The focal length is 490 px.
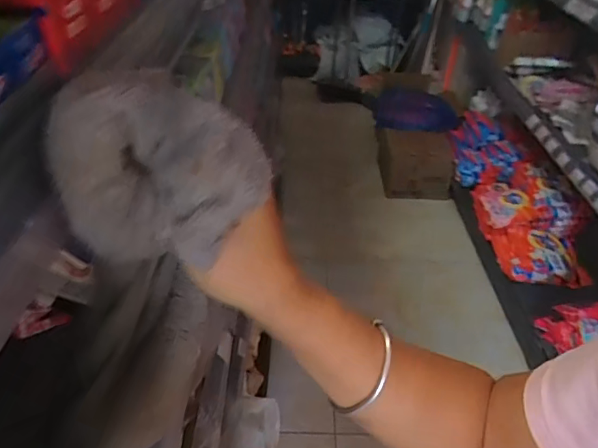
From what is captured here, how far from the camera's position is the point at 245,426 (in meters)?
1.222

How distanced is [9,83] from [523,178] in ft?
7.561

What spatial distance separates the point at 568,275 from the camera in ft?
6.256

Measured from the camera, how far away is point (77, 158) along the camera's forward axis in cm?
20.9

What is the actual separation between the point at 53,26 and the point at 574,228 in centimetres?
215.2

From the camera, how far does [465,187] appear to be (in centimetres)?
242.0

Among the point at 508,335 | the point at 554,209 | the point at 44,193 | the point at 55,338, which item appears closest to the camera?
the point at 44,193

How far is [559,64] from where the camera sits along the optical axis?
6.132ft

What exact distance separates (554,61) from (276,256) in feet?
6.509

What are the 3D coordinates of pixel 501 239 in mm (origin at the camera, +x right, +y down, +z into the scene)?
(849, 64, 2063)

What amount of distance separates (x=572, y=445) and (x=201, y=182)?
249 mm

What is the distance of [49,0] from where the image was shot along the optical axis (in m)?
0.240

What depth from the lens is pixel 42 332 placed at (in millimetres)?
468

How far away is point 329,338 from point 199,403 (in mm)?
451

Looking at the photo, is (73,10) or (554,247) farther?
(554,247)

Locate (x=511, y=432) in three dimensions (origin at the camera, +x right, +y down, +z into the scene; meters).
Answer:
(0.138, 0.136, 0.321)

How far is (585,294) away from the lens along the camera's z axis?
1869mm

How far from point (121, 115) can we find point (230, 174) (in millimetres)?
52

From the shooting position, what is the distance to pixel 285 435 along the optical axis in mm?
1270

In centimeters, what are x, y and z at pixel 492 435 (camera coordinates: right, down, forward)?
(12.7, 13.9, 32.5)

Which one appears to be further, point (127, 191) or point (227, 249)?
point (227, 249)

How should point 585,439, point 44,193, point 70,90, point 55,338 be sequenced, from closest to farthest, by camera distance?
point 44,193 < point 70,90 < point 585,439 < point 55,338

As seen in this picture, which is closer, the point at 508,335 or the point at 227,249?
the point at 227,249
